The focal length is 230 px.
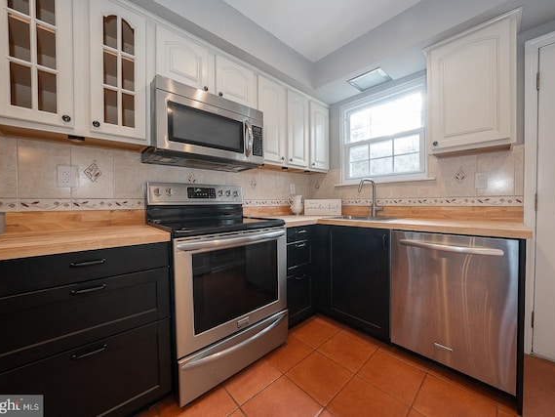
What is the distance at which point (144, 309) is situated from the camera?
1138mm

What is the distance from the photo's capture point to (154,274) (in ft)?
3.79

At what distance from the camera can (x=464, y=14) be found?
1437 mm

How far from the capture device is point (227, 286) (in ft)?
4.56

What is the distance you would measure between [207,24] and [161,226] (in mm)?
1400

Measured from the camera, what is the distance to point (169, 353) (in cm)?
121

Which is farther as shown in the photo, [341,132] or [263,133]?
[341,132]

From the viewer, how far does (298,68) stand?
7.32ft

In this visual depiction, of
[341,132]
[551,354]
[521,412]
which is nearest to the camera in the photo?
[521,412]

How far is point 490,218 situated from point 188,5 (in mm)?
2588

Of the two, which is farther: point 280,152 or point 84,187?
point 280,152

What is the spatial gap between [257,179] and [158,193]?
0.97 meters

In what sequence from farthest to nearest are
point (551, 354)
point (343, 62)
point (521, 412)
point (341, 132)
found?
1. point (341, 132)
2. point (343, 62)
3. point (551, 354)
4. point (521, 412)

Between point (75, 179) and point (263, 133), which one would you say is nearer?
point (75, 179)

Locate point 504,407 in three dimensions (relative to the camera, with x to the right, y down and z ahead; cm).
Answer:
(116, 102, 110)

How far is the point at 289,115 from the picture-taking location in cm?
227

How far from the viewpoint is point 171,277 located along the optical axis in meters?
1.20

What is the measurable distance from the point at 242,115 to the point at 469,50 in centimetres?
164

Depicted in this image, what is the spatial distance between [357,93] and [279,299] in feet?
7.41

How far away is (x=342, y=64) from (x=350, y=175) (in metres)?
1.12

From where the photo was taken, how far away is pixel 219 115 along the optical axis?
64.8 inches

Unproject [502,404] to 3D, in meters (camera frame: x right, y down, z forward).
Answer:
(1.17, 1.02, 1.12)

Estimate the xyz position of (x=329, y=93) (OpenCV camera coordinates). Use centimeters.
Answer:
(57, -126, 247)
